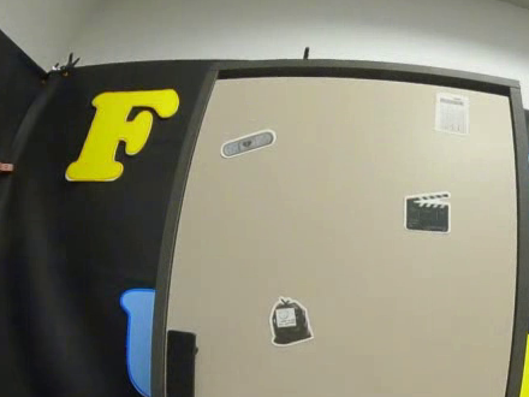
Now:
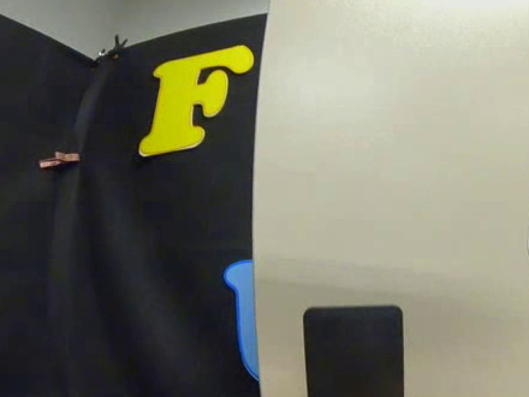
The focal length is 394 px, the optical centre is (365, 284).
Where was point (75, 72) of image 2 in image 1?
[28, 83]
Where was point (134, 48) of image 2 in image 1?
[82, 70]
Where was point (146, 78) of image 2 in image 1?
[85, 104]
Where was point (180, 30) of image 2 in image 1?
[125, 61]
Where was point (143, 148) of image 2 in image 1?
[69, 173]
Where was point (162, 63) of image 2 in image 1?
[102, 92]
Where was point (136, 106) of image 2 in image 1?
[71, 130]
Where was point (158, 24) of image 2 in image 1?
[109, 48]
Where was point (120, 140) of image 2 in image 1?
[52, 159]
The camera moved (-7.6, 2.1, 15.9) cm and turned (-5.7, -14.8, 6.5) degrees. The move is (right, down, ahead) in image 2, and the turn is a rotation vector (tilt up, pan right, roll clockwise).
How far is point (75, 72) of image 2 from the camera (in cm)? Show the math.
In image 1: (28, 83)
Lens distortion: too large to triangulate
Estimated depth ≈ 67.9 cm
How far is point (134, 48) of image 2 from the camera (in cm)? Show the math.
In image 1: (82, 70)
Lens distortion: too large to triangulate
Estimated depth ≈ 73.9 cm
